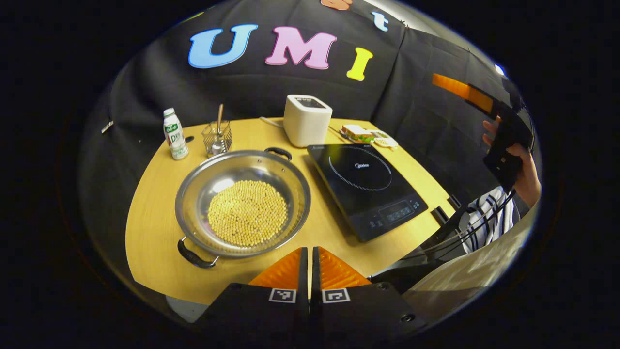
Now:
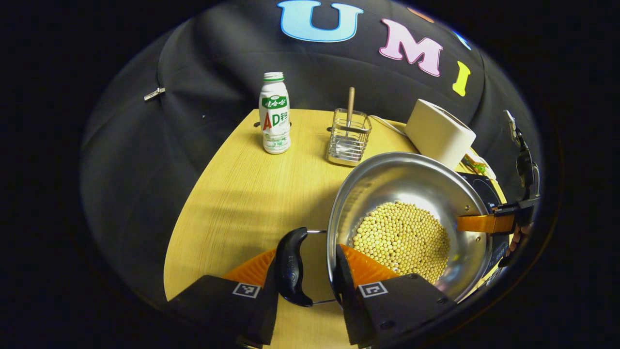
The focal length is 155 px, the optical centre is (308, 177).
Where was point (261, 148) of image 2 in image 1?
[171, 157]
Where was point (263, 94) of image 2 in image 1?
[164, 124]
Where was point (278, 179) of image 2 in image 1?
[177, 173]
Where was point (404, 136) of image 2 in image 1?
[281, 128]
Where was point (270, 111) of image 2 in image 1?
[169, 134]
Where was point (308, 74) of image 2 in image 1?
[208, 94]
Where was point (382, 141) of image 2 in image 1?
[258, 136]
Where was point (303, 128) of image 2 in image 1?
[200, 139]
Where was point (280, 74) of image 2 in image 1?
[171, 110]
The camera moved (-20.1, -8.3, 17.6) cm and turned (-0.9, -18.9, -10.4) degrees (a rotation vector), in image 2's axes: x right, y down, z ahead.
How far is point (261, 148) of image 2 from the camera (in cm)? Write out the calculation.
Same point in image 1: (171, 157)
Lens distortion: too large to triangulate
Estimated depth ≈ 34.6 cm
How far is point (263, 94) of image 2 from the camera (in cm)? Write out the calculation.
Same point in image 1: (164, 124)
Lens distortion: too large to triangulate
Estimated depth ≈ 23.4 cm
